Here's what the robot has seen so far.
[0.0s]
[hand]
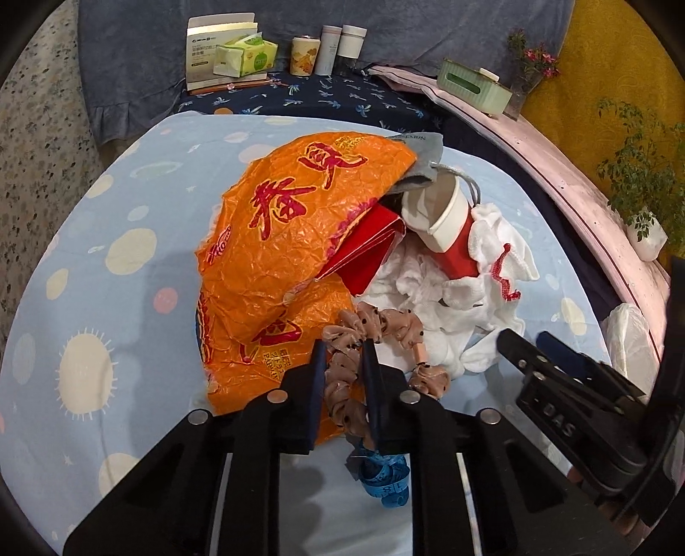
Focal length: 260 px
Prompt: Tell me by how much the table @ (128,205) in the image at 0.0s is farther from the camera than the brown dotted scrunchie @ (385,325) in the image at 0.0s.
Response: The camera's distance to the table @ (128,205) in the image at 0.0s is greater than its distance to the brown dotted scrunchie @ (385,325) in the image at 0.0s by 2.2 inches.

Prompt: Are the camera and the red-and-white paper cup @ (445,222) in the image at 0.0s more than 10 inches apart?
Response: no

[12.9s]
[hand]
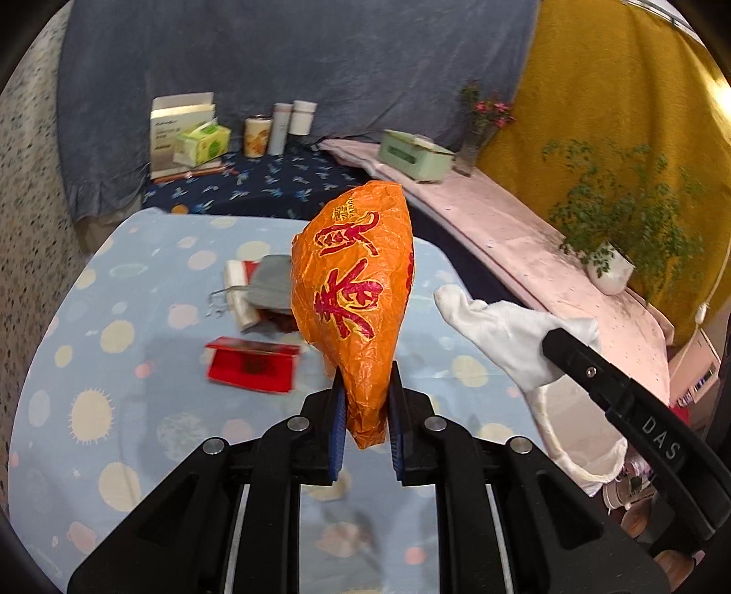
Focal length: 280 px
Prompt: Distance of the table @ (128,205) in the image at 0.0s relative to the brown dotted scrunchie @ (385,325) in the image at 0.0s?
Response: Going straight from the brown dotted scrunchie @ (385,325) in the image at 0.0s to the table @ (128,205) in the image at 0.0s covers 10.4 inches.

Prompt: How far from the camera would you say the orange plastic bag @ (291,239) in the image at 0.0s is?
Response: The range from the camera to the orange plastic bag @ (291,239) in the image at 0.0s is 4.5 inches.

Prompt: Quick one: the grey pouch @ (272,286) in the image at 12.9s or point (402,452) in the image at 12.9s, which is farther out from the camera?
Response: Looking at point (402,452) in the image at 12.9s and the grey pouch @ (272,286) in the image at 12.9s, the one further back is the grey pouch @ (272,286) in the image at 12.9s.

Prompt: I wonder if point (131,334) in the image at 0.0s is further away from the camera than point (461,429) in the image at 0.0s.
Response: yes

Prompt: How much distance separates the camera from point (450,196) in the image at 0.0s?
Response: The picture puts point (450,196) in the image at 0.0s at a depth of 5.3 inches.

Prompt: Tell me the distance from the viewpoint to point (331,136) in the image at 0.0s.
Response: Looking through the camera, point (331,136) in the image at 0.0s is about 5.5 inches away.

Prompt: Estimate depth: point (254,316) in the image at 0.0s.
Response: Judging by eye, point (254,316) in the image at 0.0s is 4.3 inches from the camera.

